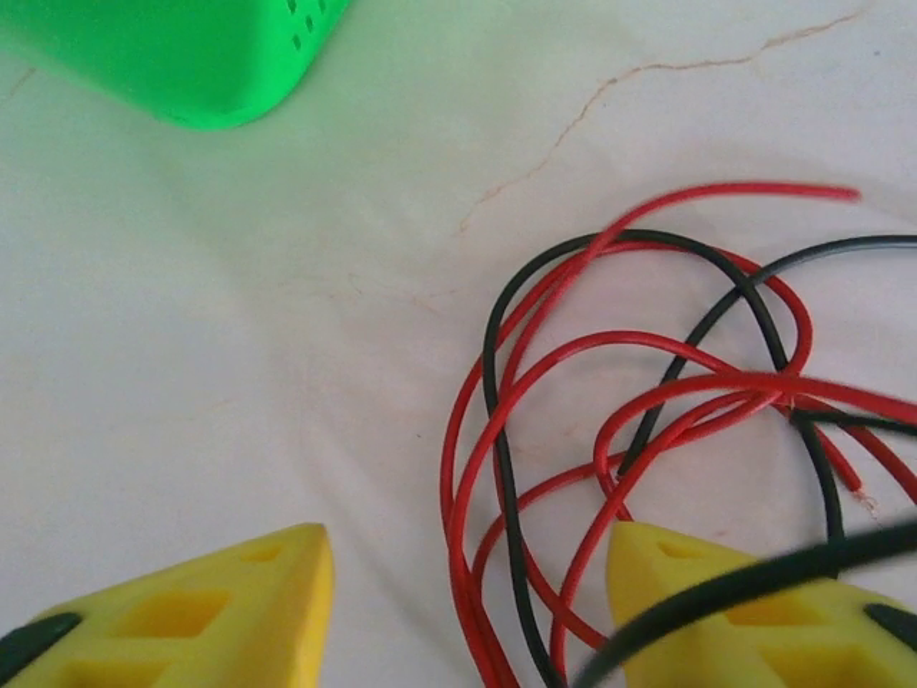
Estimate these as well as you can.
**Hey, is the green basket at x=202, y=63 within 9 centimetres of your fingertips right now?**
Nope.

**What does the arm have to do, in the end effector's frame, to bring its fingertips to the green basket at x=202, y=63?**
Left 6.8 centimetres, up 7.4 centimetres and forward 8.9 centimetres.

